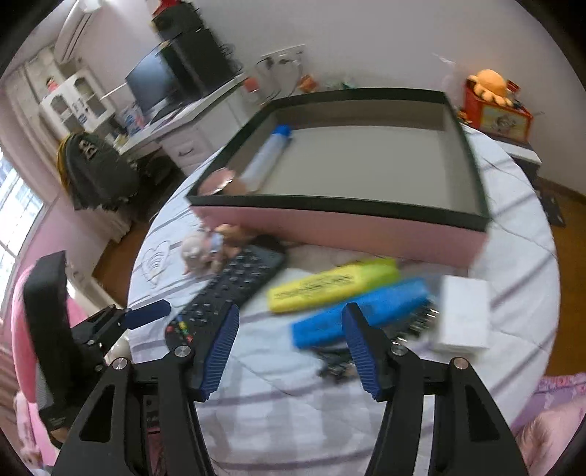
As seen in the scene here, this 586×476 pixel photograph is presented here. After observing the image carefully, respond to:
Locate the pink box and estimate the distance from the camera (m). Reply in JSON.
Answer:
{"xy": [341, 234], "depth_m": 0.173}

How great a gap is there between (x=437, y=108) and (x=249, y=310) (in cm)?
33.9

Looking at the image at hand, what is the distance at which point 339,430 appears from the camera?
10.9cm

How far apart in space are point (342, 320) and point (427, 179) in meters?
0.175

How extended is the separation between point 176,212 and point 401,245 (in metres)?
0.309

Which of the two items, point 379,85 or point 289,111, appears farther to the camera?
point 379,85

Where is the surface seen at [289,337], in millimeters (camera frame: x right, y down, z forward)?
(0, 65, 162)

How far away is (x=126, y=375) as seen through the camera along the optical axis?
5.6 centimetres

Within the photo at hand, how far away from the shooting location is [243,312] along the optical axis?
186 millimetres

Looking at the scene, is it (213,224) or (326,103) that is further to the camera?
(326,103)

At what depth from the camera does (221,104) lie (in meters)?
0.871

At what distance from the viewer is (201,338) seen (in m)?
0.083

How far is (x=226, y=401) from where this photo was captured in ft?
0.471

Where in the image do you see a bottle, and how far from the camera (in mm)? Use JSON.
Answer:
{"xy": [266, 157], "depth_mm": 272}

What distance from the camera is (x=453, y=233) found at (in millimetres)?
119

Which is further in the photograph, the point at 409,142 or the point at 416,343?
the point at 409,142

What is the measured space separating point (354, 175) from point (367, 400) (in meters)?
0.211

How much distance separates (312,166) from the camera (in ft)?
0.853

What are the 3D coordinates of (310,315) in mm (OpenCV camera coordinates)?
(16, 49, 166)
